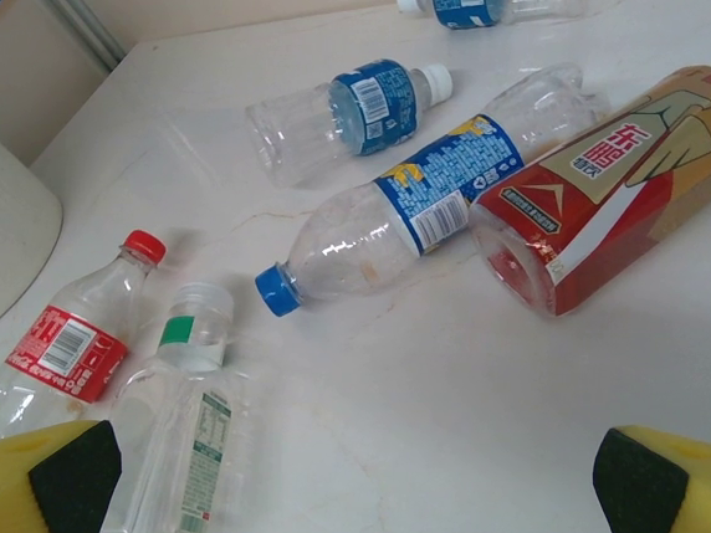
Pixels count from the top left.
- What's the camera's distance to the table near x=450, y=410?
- 258 mm
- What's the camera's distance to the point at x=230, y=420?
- 284 mm
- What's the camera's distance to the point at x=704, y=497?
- 67 mm
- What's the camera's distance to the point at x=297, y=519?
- 252 mm
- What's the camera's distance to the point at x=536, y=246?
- 223 mm
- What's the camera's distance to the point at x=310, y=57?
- 518 mm
